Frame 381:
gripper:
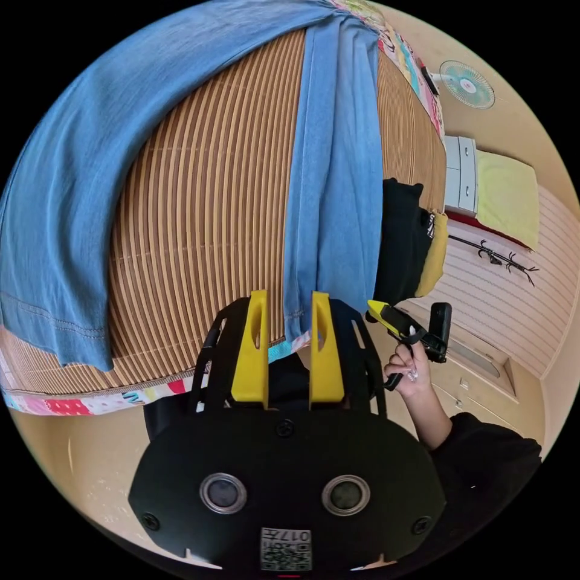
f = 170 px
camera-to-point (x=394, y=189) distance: 29 centimetres
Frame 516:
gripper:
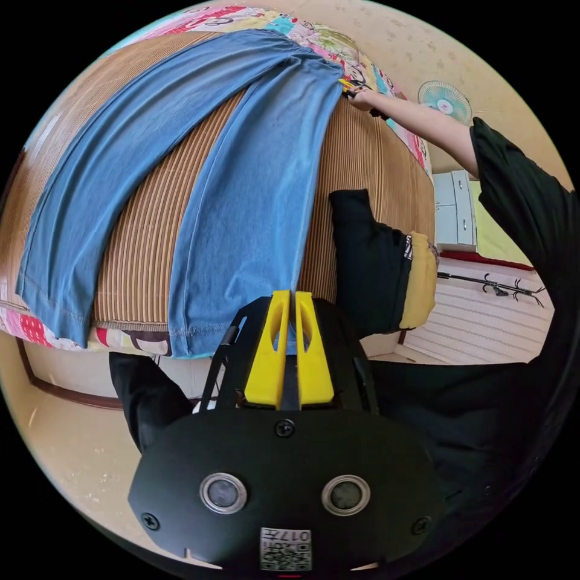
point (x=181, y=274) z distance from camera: 15 centimetres
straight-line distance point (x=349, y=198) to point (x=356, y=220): 4 centimetres
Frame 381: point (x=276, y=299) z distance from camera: 24 centimetres
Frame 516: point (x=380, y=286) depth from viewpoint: 27 centimetres
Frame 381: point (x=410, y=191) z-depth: 28 centimetres
